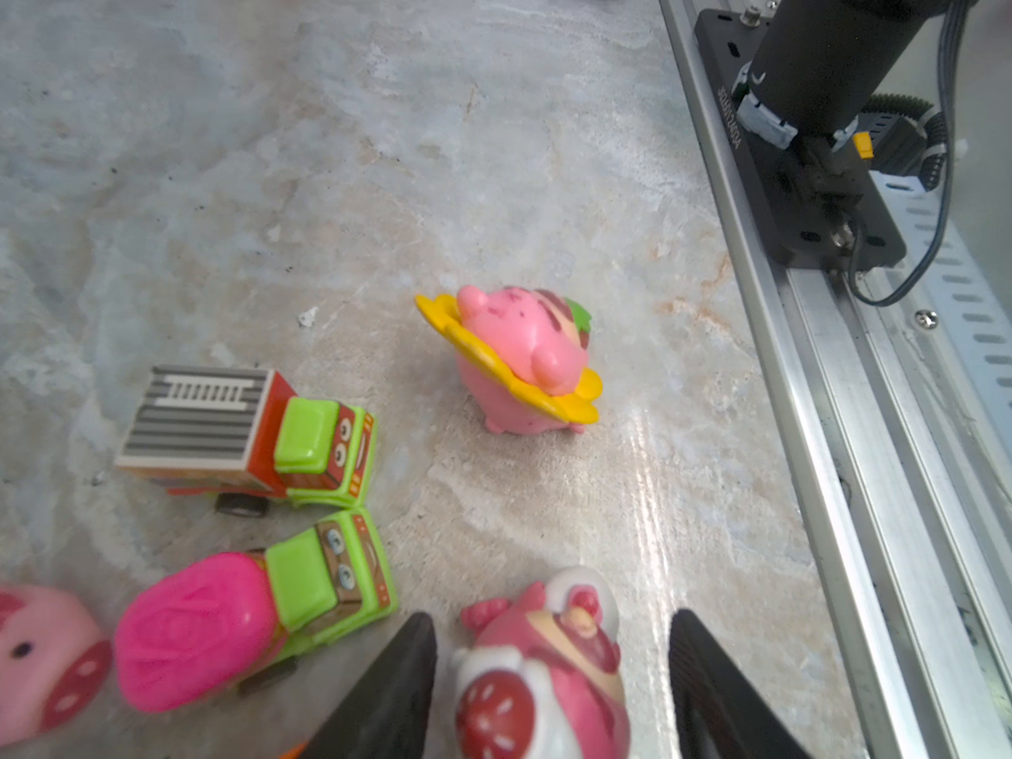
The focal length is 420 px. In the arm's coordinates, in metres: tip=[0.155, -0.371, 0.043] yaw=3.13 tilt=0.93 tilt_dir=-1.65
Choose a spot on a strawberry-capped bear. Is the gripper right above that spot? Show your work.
Strawberry-capped bear: at (547, 671)
Spot straight below the gripper: (549, 634)
Offset right in the image ≈ -0.002 m
Offset up in the image ≈ -0.004 m
Image right, in the arm's axes = (cos(yaw), sin(yaw)) = (cos(3.13), sin(3.13)) = (-1.000, 0.012)
Image up, in the arm's axes = (-sin(yaw), cos(yaw)) = (-0.012, -1.000)
Move = offset right · image right + offset up · image up = -0.002 · (-1.000, 0.012) + (-0.004) · (-0.012, -1.000) = (0.002, 0.004) m
Goal = tip + move = (0.155, -0.371) + (0.002, 0.004) = (0.157, -0.367) m
Distance to move = √(0.002² + 0.004²) = 0.004 m
Lined up (within 0.02 m)? 0.004 < 0.02, so yes
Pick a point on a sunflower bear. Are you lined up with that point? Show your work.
Sunflower bear: at (526, 361)
Spot straight below the gripper: (549, 634)
Offset right in the image ≈ -0.008 m
Offset up in the image ≈ 0.057 m
Image right, in the arm's axes = (cos(yaw), sin(yaw)) = (cos(3.13), sin(3.13)) = (-1.000, 0.012)
Image up, in the arm's axes = (-sin(yaw), cos(yaw)) = (-0.012, -1.000)
Move = offset right · image right + offset up · image up = -0.008 · (-1.000, 0.012) + 0.057 · (-0.012, -1.000) = (0.007, -0.057) m
Goal = tip + move = (0.155, -0.371) + (0.007, -0.057) = (0.162, -0.428) m
Distance to move = √(0.007² + (-0.057)²) = 0.057 m
Lined up (within 0.02 m)? 0.057 ≥ 0.02, so no
